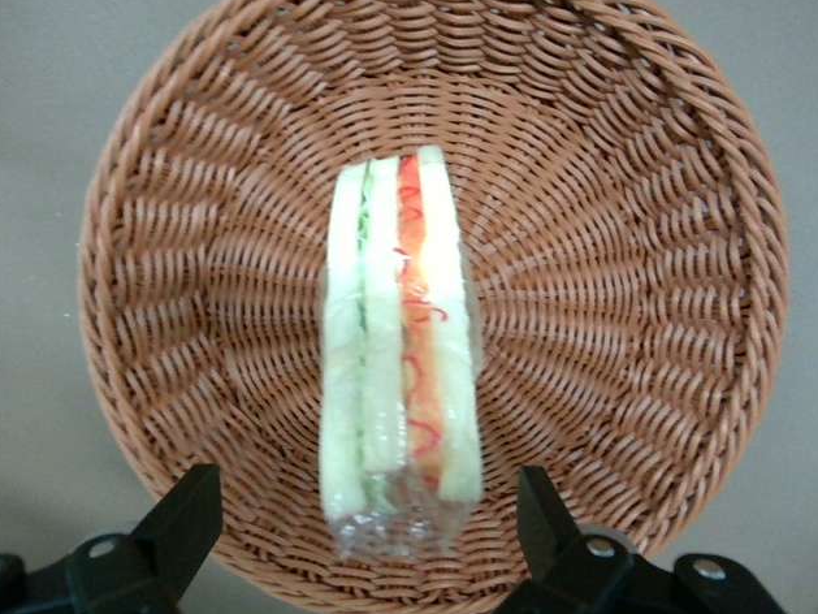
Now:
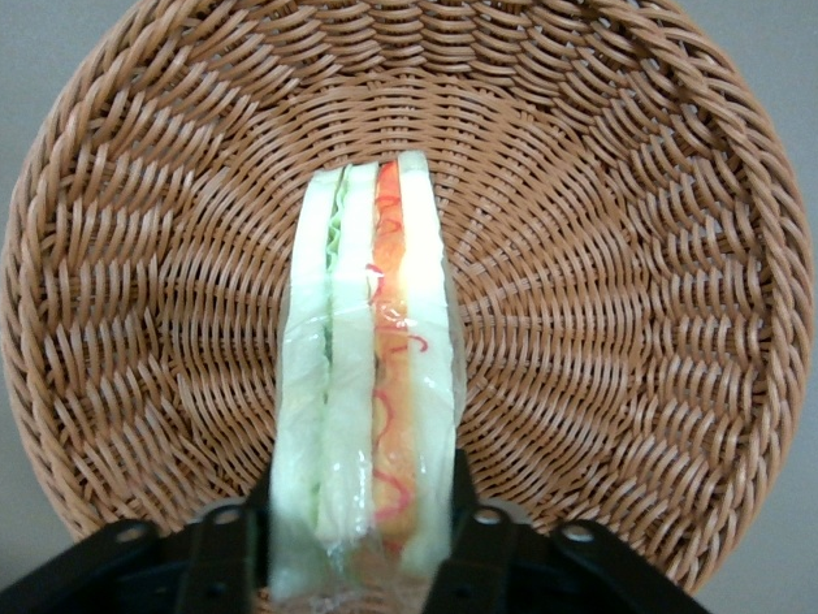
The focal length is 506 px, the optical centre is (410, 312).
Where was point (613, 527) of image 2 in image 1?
[613, 477]
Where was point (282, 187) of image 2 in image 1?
[314, 180]
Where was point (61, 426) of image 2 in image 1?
[132, 392]
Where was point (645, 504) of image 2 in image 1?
[642, 455]
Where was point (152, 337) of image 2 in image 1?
[202, 316]
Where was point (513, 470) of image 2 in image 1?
[523, 428]
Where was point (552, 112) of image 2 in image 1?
[554, 105]
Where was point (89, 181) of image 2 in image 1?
[149, 180]
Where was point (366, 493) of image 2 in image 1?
[404, 435]
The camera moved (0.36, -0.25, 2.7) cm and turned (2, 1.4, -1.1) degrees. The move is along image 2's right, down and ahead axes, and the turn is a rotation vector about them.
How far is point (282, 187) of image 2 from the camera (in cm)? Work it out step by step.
Same point in image 1: (314, 180)
Lens distortion: small
Corrected for the turn = (314, 180) rotated by (-2, -1.4, 1.1) degrees = (304, 196)
Parallax in x = 304 − 282 = 22 px
Pixels from centre = 304 − 410 = -106 px
Depth = (focal length × move right − pixels from centre × move ahead) / parallax = (506 × 0.36 − (-106) × 2.7) / 22 = (182.16 − (-286.2)) / 22 = 468.36 / 22 = 21.3 cm
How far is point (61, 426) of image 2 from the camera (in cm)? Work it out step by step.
Same point in image 1: (132, 392)
Lens distortion: small
Corrected for the turn = (132, 392) rotated by (-2, -1.4, 1.1) degrees = (112, 406)
Parallax in x = 112 − 61 = 51 px
Pixels from centre = 112 − 410 = -298 px
Depth = (focal length × move right − pixels from centre × move ahead) / parallax = (506 × 0.36 − (-298) × 2.7) / 51 = (182.16 − (-804.6)) / 51 = 986.76 / 51 = 19.3 cm
